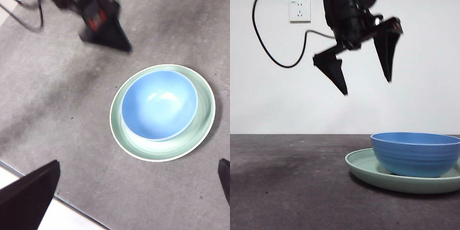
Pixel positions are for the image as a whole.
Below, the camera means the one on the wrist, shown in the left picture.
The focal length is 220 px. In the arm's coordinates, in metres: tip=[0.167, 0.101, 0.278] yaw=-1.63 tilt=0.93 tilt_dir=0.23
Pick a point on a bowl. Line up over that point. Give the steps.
Bowl: pixel (159, 105)
Spot straight below the gripper: (197, 210)
Gap right in the image ≈ -0.049 m
Gap up in the image ≈ 0.192 m
Image right, in the arm's axes = (cos(yaw), sin(yaw)) = (cos(-1.63), sin(-1.63)) = (-0.059, -0.998)
Image up, in the arm's axes = (-sin(yaw), cos(yaw)) = (0.998, -0.059)
Move = gap right * image right + gap up * image up = -0.049 * (-0.059, -0.998) + 0.192 * (0.998, -0.059) = (0.195, 0.038) m
Goal = tip + move = (0.167, 0.101) + (0.195, 0.038) = (0.362, 0.139) m
Length of the move = sqrt(0.195^2 + 0.038^2) = 0.199 m
Lined up already (within 0.02 m)? 0.199 >= 0.02, so no
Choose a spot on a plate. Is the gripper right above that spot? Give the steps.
Plate: pixel (204, 110)
Spot straight below the gripper: (197, 210)
Gap right in the image ≈ 0.034 m
Gap up in the image ≈ 0.166 m
Image right, in the arm's axes = (cos(yaw), sin(yaw)) = (cos(-1.63), sin(-1.63)) = (-0.059, -0.998)
Image up, in the arm's axes = (-sin(yaw), cos(yaw)) = (0.998, -0.059)
Move = gap right * image right + gap up * image up = 0.034 * (-0.059, -0.998) + 0.166 * (0.998, -0.059) = (0.164, -0.044) m
Goal = tip + move = (0.167, 0.101) + (0.164, -0.044) = (0.331, 0.057) m
Length of the move = sqrt(0.164^2 + (-0.044)^2) = 0.170 m
Lined up (within 0.02 m)? 0.170 >= 0.02, so no
